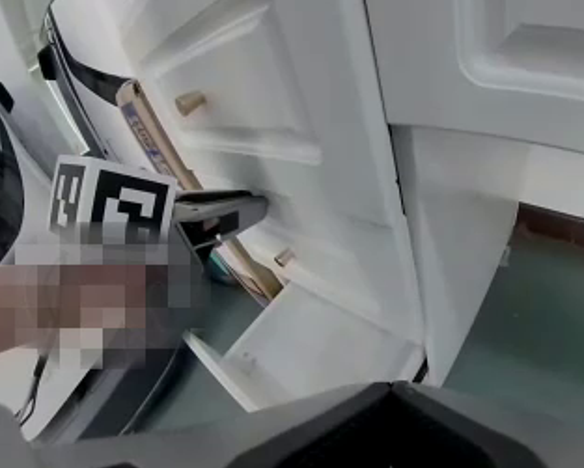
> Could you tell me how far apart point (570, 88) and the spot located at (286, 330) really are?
approx. 0.653 m
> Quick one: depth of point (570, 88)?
approx. 0.067 m
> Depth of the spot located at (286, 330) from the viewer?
approx. 0.644 m
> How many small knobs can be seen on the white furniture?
Two knobs.
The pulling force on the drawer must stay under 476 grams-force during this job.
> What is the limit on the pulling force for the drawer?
The pulling force must stay under 476 grams-force.
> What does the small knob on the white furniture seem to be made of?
It seems to be made of wood.
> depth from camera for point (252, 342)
approx. 0.623 m
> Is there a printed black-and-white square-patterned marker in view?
Yes, there is a black-and-white patterned marker on the left side.
